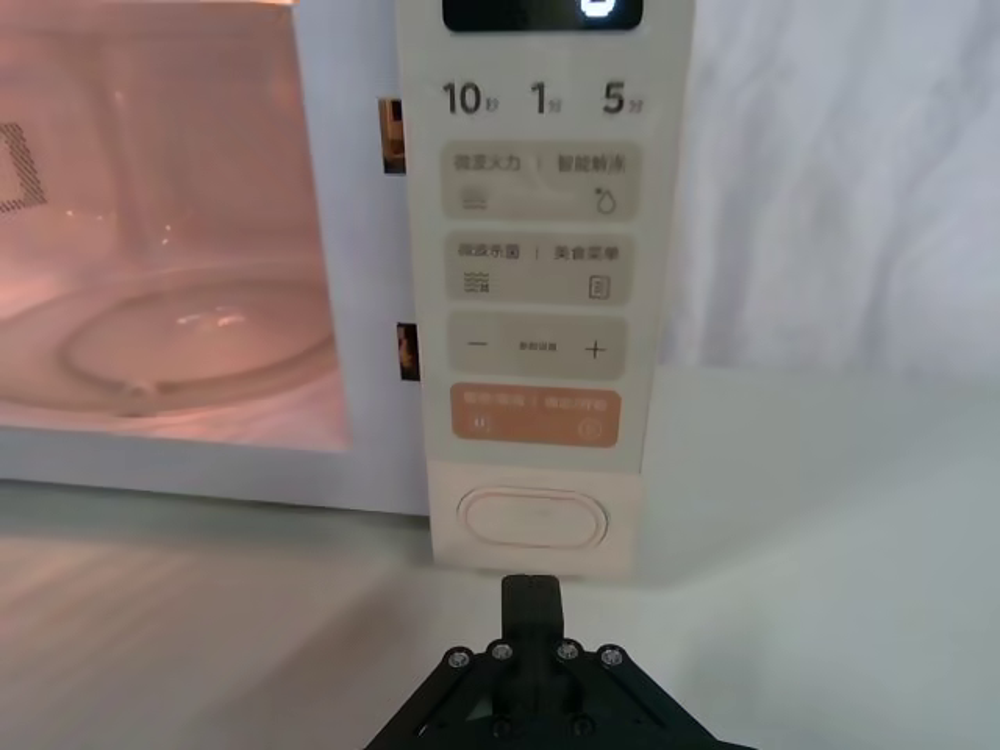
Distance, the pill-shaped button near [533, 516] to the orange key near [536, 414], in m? Approximately 0.05 m.
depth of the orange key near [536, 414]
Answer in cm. 22 cm, roughly.
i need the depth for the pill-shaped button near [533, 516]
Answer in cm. Close to 24 cm.
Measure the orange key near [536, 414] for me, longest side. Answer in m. Probably 0.06 m.
